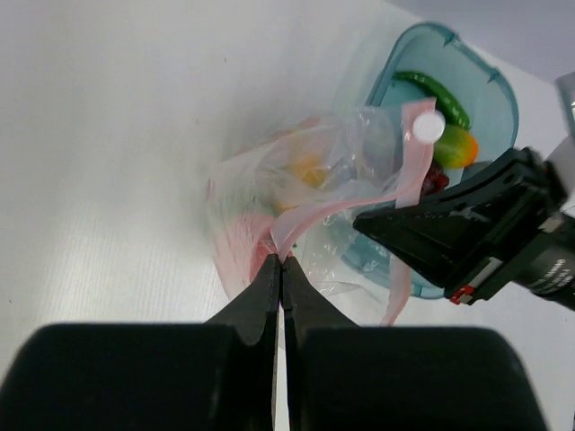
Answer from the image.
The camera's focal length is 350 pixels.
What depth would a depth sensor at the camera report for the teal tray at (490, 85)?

I'd say 55.7 centimeters.

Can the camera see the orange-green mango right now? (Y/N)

Y

